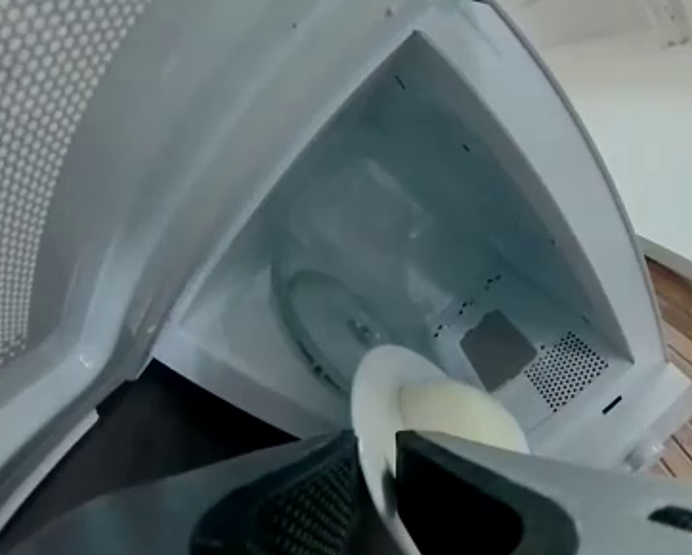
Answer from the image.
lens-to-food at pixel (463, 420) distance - 13cm
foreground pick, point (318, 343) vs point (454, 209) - point (318, 343)
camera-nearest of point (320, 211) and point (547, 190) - point (547, 190)
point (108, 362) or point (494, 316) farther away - point (494, 316)
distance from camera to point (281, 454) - 8cm
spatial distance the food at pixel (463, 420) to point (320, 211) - 31cm
